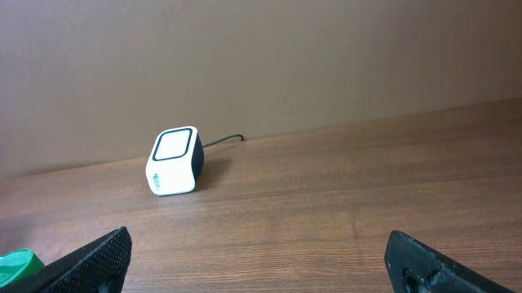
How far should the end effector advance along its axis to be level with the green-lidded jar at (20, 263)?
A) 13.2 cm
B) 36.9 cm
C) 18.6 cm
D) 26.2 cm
A
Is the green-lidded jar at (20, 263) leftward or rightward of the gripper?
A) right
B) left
B
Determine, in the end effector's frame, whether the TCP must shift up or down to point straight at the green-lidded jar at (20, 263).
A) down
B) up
A
